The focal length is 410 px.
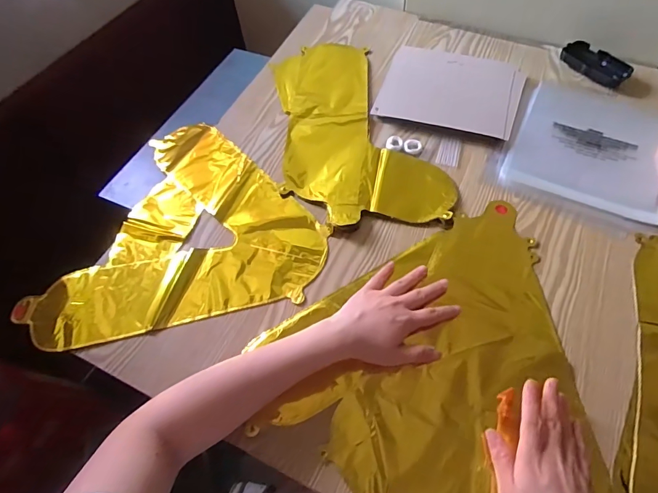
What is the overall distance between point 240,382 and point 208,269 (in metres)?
0.184

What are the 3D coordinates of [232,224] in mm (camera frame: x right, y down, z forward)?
(-134, -31, 568)

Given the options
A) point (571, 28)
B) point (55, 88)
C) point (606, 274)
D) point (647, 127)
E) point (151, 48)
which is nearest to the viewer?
point (606, 274)

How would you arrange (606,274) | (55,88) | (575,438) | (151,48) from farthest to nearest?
(151,48)
(55,88)
(606,274)
(575,438)

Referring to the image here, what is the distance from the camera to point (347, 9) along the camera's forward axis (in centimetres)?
81.3

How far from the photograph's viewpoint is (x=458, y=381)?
0.447 meters

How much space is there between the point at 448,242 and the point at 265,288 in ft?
0.807

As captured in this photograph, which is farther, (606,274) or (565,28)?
(565,28)

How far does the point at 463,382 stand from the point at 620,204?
0.337m

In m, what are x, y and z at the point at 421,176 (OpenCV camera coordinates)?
(0.132, -0.099, 0.582)

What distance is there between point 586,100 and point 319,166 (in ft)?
1.448

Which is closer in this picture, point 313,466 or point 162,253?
point 313,466

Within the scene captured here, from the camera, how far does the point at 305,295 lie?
510 mm

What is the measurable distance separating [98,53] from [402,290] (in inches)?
34.02

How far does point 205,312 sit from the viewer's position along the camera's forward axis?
509 mm

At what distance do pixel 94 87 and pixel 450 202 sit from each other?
0.811 m

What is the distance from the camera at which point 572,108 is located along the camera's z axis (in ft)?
2.092

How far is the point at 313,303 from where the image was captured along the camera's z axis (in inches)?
19.87

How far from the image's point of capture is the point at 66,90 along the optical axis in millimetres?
830

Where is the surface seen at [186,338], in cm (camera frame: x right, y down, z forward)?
(-16.9, 11.0, 48.8)

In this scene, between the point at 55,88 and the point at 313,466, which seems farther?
the point at 55,88

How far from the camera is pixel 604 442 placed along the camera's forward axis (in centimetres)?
41.4

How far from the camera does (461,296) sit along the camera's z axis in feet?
1.654
